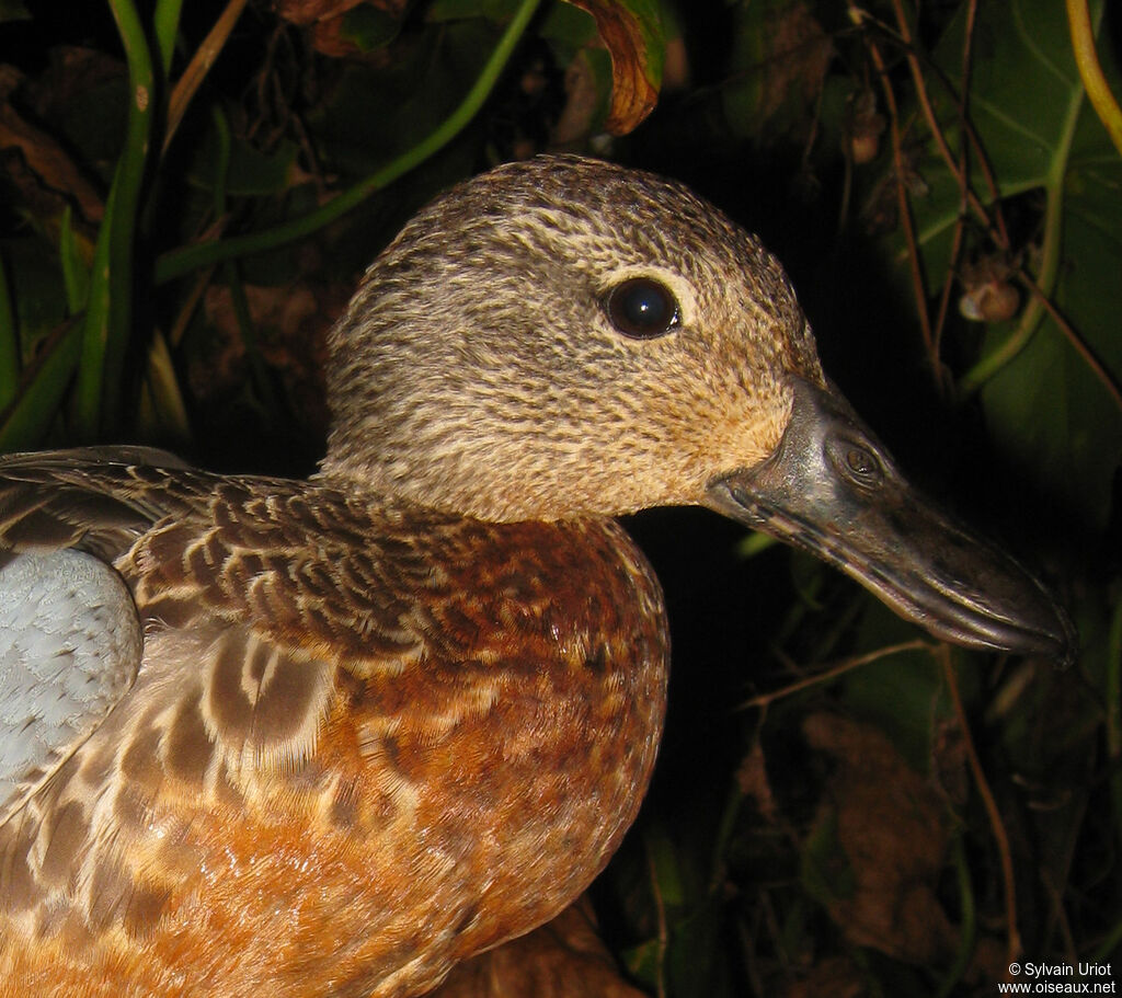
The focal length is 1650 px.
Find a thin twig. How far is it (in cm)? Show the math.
Pixel: (900, 192)
Opposite edges: (856, 7), (937, 370)
Size in pixels = sqrt((937 - 856)^2 + (370 - 7)^2) = 372 px
Physical size: about 5.2 cm
Depth = focal length * physical size / size in pixels = 1650 * 5.2 / 372 = 23.1 cm
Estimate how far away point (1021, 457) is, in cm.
23.2
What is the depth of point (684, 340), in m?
0.15
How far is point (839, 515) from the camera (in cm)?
15.2
